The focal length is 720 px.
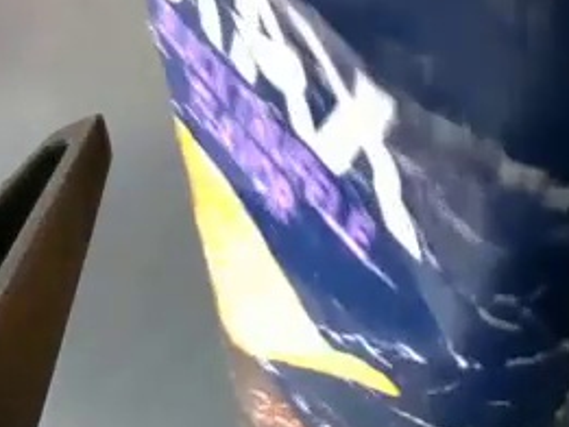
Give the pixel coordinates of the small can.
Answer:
[471,99]

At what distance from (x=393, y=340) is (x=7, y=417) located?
0.050 m

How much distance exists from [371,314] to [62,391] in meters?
0.134

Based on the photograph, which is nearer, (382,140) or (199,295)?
(382,140)

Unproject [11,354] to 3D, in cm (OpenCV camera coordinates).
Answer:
(-3.2, 1.7, 8.8)

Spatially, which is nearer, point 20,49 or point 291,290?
point 291,290

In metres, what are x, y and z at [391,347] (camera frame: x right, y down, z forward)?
(0.010, 0.012, 0.065)

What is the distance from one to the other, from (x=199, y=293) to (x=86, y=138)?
88 mm

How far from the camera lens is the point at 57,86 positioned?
0.253 meters

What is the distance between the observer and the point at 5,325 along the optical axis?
8.6 centimetres

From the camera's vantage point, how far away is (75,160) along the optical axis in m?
0.106

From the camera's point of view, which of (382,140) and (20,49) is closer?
(382,140)

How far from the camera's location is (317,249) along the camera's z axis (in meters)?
0.064

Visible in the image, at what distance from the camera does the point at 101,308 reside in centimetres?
19.3

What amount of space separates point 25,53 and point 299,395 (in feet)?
0.728

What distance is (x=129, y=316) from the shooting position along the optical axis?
0.624ft

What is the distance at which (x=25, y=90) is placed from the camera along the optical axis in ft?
0.834

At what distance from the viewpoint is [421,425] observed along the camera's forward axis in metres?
0.071
